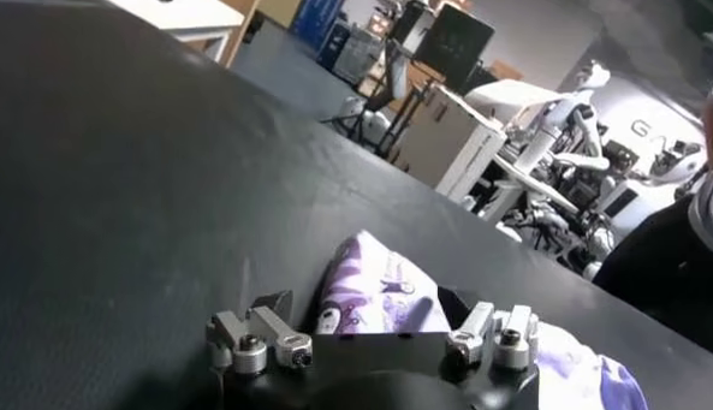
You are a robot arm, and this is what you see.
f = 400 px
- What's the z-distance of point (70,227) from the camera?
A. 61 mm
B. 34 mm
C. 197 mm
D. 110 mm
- C. 197 mm
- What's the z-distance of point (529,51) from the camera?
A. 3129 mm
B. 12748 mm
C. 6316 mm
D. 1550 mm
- C. 6316 mm
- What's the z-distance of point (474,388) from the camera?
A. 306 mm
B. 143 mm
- B. 143 mm
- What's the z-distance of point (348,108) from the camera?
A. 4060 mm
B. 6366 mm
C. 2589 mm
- A. 4060 mm
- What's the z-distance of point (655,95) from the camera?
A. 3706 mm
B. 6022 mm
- B. 6022 mm
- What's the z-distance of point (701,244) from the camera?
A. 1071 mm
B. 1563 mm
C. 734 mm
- A. 1071 mm
